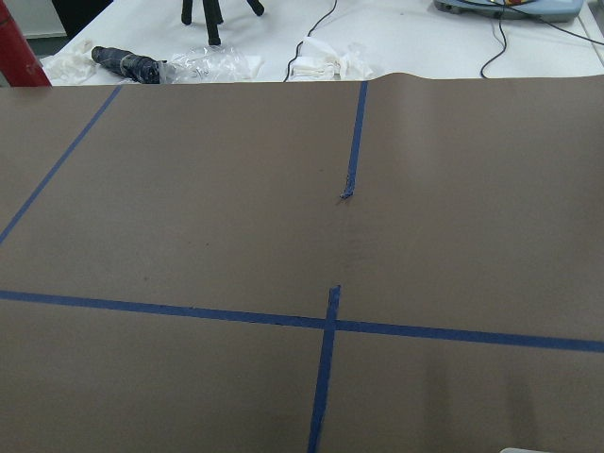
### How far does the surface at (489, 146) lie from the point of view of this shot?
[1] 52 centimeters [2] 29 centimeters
1

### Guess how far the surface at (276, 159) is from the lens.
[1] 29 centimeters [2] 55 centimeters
2

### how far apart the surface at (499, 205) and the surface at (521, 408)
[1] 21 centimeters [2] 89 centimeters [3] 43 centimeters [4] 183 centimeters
1

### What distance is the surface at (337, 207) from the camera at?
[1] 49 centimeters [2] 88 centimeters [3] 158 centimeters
1

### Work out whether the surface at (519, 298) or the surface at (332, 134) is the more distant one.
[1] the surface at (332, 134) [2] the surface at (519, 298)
1

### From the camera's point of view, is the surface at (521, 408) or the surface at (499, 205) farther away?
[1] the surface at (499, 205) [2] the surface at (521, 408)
1

